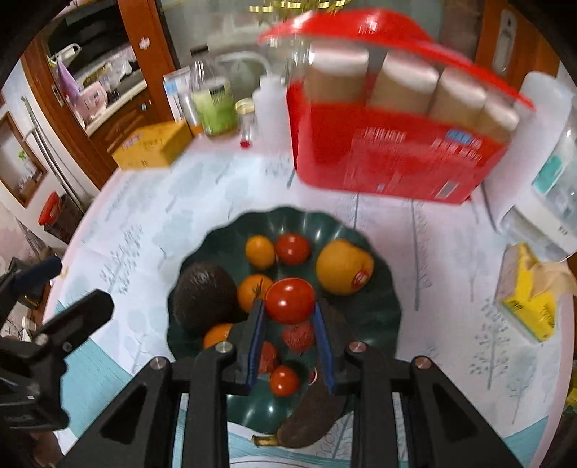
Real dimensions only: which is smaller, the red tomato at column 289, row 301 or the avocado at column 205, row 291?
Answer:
red tomato
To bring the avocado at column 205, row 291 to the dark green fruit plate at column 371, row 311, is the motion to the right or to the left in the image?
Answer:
right
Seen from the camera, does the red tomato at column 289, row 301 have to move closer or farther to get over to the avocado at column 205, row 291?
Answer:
farther
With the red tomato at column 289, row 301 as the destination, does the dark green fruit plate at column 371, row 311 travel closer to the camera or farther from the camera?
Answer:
closer
